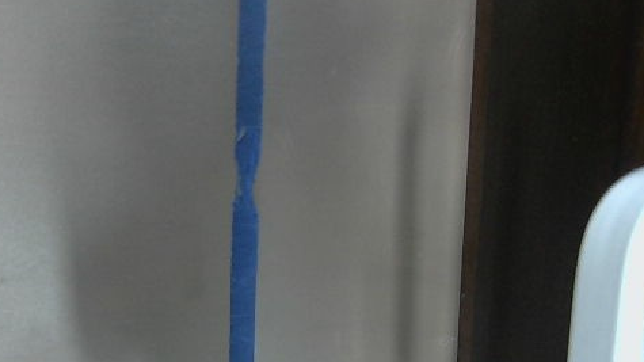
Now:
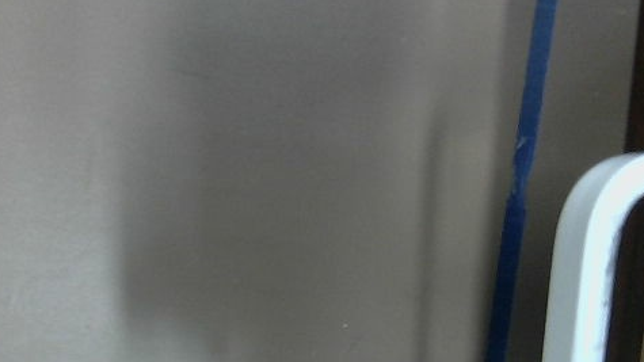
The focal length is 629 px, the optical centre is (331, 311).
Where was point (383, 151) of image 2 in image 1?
[58, 151]
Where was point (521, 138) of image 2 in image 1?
[241, 129]
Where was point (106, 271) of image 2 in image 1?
out of view
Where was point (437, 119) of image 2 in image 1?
[127, 109]
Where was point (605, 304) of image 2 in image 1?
moved
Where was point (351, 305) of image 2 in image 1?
[43, 342]
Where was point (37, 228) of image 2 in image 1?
out of view
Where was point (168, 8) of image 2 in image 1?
out of view
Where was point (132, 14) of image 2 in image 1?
out of view
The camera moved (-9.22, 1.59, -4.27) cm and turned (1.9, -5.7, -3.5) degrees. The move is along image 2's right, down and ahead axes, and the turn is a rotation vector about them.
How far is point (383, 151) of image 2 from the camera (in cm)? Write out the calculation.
In image 1: (58, 151)
Lens distortion: small
With the camera's turn undone = (58, 151) rotated by (-1.9, 5.7, 3.5) degrees = (140, 165)
Disparity in x = 140 - 383 = -243 px
Pixels from centre = 140 - 331 = -191 px
Depth = (focal length * move right - pixels from centre * move ahead) / disparity = (629 * (-9.22) - (-191) * (-4.27)) / (-243) = (-5799.38 - 815.57) / (-243) = -6614.95 / (-243) = 27.2 cm
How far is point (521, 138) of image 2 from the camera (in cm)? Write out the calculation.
In image 1: (241, 129)
Lens distortion: small
With the camera's turn undone = (241, 129) rotated by (-1.9, 5.7, 3.5) degrees = (315, 150)
Disparity in x = 315 - 521 = -206 px
Pixels from centre = 315 - 331 = -16 px
Depth = (focal length * move right - pixels from centre * move ahead) / disparity = (629 * (-9.22) - (-16) * (-4.27)) / (-206) = (-5799.38 - 68.32) / (-206) = -5867.7 / (-206) = 28.5 cm
